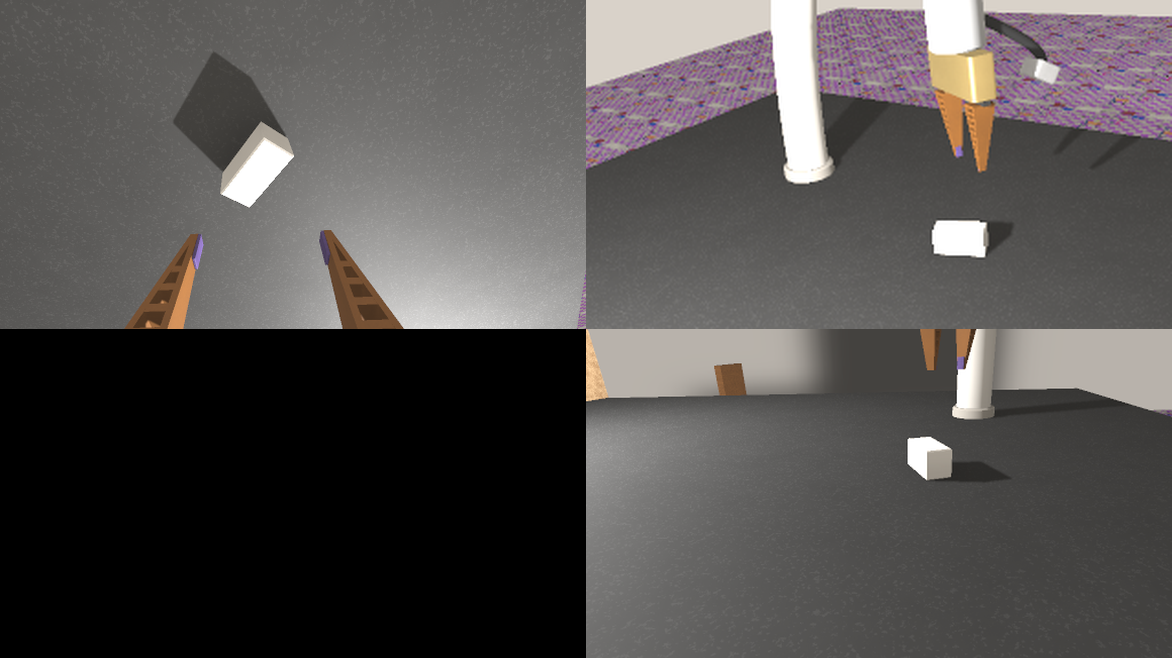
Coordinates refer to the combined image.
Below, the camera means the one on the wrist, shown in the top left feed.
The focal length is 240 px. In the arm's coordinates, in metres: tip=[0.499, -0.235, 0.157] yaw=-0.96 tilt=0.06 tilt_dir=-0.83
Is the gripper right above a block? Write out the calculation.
Block: pixel (256, 165)
Going straight down, the gripper lands at: (254, 153)
Error right in the picture ≈ 0.002 m
Error up in the picture ≈ -0.010 m
Picture right, in the arm's axes = (cos(yaw), sin(yaw)) = (cos(-0.96), sin(-0.96)) = (0.574, -0.819)
Picture up, in the arm's axes = (-sin(yaw), cos(yaw)) = (0.819, 0.574)
Move = error right × picture right + error up × picture up = 0.002 × (0.574, -0.819) + (-0.010) × (0.819, 0.574) = (-0.007, -0.007) m
Goal = tip + move = (0.499, -0.235) + (-0.007, -0.007) = (0.492, -0.242) m
Distance to move = √((-0.007)² + (-0.007)²) = 0.010 m
Lined up (within 0.02 m)? 0.010 < 0.02, so yes
